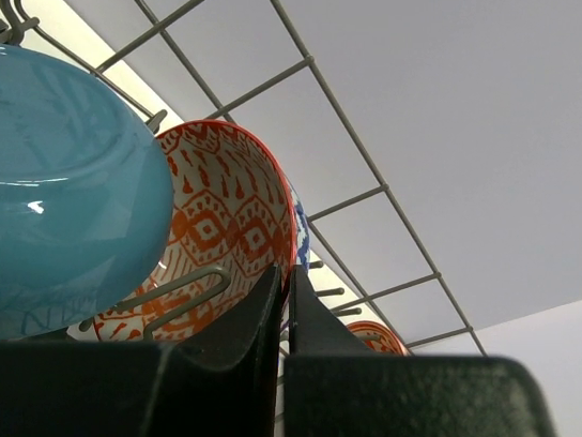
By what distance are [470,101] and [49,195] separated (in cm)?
39.7

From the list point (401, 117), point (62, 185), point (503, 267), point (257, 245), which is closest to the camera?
point (62, 185)

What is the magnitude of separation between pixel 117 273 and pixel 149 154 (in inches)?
1.51

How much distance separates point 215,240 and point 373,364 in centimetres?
15.8

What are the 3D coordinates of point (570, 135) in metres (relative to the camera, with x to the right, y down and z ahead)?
(0.298, -0.088, 0.434)

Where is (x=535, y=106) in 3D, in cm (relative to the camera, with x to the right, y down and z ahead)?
(24.3, -11.1, 40.7)

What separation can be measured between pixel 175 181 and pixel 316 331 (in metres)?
0.119

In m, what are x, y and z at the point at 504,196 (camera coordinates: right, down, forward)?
(0.260, -0.027, 0.500)

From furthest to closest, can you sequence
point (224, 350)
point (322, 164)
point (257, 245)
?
point (322, 164)
point (257, 245)
point (224, 350)

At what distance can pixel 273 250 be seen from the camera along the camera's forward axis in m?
0.165

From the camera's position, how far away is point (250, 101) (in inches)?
15.74

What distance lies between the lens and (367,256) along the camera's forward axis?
579 millimetres

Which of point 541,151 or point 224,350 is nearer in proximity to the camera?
point 224,350

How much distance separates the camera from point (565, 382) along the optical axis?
0.634m

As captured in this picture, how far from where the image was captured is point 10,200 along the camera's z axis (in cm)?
9.6

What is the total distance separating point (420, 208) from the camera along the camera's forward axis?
51.1cm

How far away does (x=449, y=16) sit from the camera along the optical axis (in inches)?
13.57

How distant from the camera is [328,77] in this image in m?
0.384

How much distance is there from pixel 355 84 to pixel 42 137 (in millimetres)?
324

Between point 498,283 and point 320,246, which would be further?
point 498,283

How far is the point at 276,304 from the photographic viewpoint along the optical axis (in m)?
0.102

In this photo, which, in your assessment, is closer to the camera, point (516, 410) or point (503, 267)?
point (516, 410)

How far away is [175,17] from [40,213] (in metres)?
0.295
